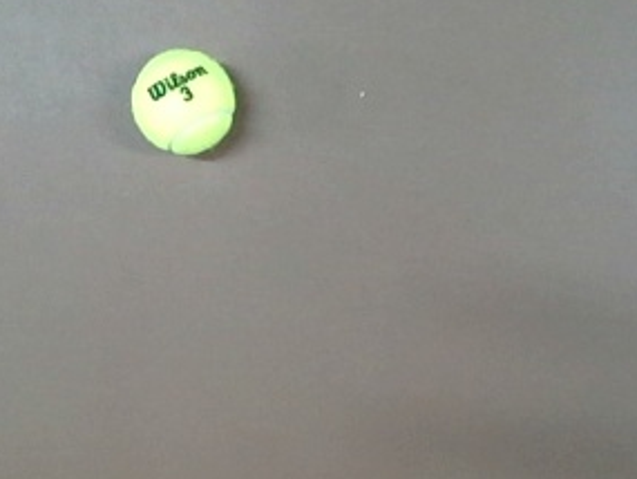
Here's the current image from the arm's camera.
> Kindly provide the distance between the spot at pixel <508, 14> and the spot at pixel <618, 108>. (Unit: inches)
approx. 4.0 inches
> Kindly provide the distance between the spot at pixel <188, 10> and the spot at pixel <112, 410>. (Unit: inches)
approx. 11.7 inches
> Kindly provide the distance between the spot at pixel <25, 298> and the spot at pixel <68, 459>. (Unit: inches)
approx. 5.1 inches
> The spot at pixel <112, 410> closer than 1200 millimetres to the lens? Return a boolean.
true
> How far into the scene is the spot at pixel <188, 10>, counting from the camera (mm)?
approx. 621 millimetres
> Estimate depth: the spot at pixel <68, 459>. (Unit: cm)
approx. 65.1 centimetres
